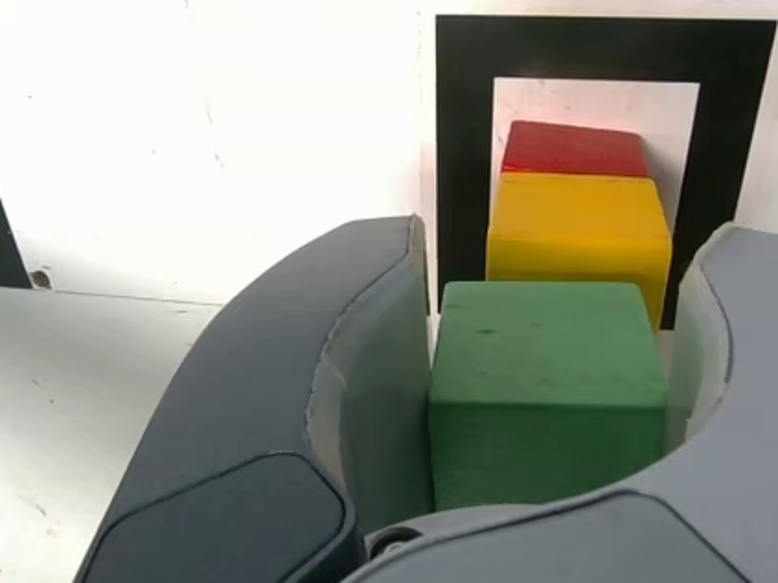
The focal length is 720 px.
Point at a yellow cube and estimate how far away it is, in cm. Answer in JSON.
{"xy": [569, 228], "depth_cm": 16.8}
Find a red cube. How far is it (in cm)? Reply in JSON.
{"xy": [558, 149], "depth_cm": 21.1}
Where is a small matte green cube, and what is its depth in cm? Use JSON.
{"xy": [549, 381], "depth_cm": 12.2}
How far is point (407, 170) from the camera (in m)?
0.243
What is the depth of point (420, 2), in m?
0.215
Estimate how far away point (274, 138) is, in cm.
24.5
